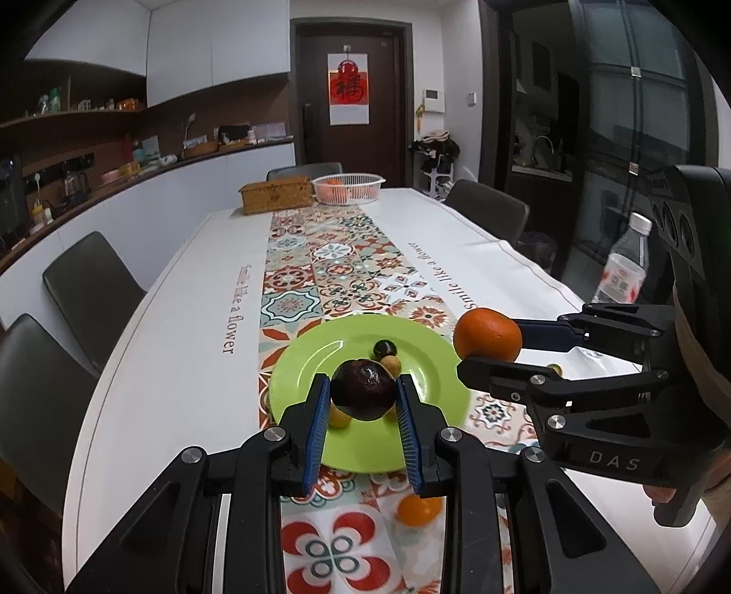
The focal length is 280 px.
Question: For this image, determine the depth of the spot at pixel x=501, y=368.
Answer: 11.9 cm.

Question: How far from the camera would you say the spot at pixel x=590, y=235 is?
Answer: Estimated at 106.5 cm.

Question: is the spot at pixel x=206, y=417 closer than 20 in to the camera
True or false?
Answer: true

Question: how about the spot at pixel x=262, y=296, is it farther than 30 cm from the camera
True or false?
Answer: true

